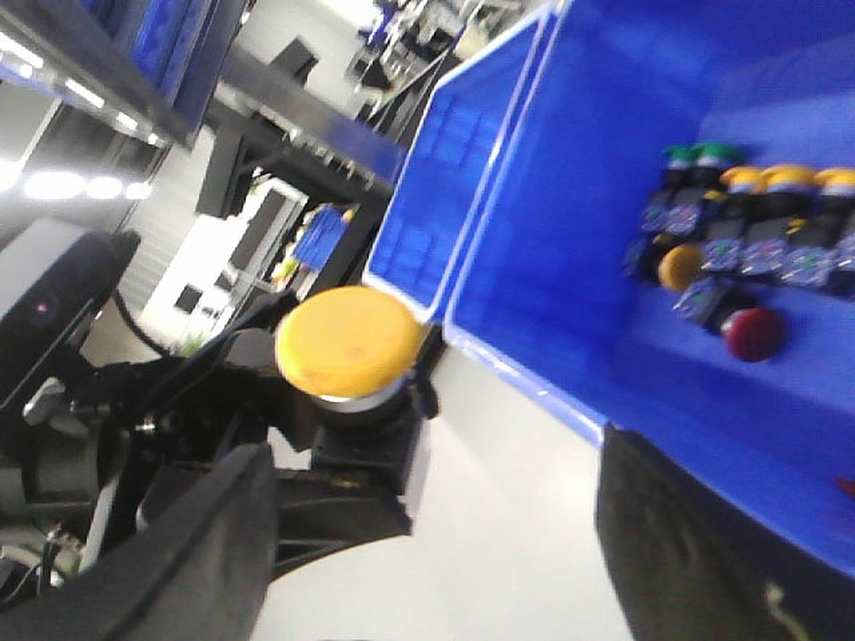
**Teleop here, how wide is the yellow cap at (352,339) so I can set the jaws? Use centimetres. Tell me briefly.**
The yellow cap at (352,339): about 3.8 cm.

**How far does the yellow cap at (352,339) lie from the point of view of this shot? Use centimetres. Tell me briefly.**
Depth: 17.2 cm.

